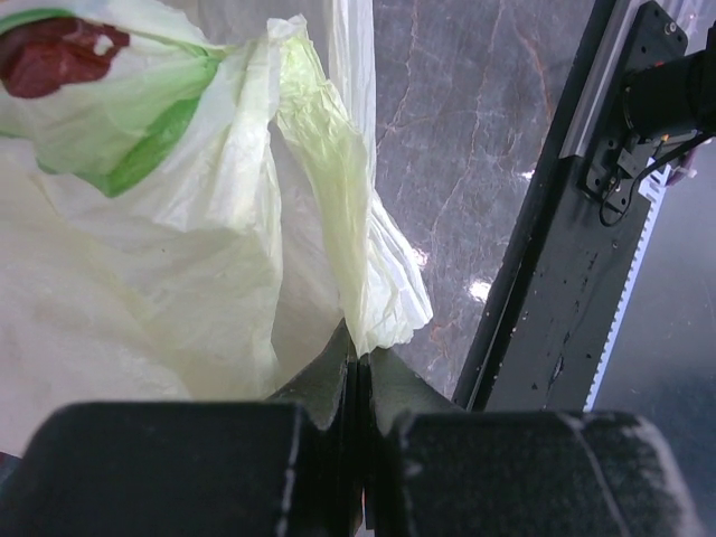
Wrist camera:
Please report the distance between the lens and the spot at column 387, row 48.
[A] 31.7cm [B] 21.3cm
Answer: A
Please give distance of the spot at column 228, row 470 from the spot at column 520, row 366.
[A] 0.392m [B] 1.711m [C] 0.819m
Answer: A
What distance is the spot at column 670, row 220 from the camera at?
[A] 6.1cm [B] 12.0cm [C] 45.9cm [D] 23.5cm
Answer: C
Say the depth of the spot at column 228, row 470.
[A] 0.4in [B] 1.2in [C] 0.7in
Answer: B
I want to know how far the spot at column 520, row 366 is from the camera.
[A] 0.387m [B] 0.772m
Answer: A
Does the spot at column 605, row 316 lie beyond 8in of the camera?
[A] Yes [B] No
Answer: A
